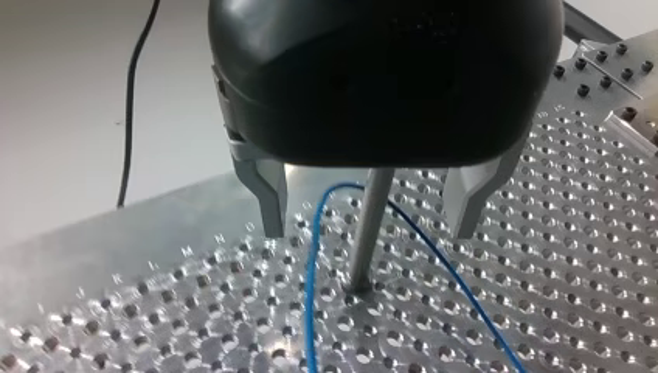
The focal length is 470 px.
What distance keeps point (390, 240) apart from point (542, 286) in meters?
0.096

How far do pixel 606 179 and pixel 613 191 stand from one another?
1.3 centimetres

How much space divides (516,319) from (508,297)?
14mm

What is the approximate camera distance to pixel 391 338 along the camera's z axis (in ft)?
0.856

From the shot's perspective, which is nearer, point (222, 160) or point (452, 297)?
point (452, 297)

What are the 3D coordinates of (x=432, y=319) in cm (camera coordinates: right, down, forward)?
(5.6, 6.7, 26.8)

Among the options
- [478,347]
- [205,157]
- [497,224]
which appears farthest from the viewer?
[205,157]

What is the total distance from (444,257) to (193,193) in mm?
167

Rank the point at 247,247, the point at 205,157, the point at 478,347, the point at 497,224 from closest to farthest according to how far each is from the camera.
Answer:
the point at 478,347 < the point at 247,247 < the point at 497,224 < the point at 205,157

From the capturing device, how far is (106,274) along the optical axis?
0.882 feet

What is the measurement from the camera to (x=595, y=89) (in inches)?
16.52

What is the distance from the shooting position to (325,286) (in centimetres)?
27.6

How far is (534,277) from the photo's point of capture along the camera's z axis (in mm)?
292

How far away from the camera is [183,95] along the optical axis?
381 millimetres

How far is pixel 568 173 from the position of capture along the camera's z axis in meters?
0.351

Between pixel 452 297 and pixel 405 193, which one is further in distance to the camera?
pixel 405 193

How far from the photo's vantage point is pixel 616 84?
0.426 m

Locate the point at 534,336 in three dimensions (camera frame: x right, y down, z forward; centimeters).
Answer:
(11.3, 7.6, 26.7)

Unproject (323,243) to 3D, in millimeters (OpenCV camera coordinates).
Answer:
(-7, 26, 294)

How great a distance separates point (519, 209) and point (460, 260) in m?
0.065

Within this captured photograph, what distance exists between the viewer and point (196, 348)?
0.247m

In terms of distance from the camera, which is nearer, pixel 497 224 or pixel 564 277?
pixel 564 277

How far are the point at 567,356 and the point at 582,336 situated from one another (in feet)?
0.057
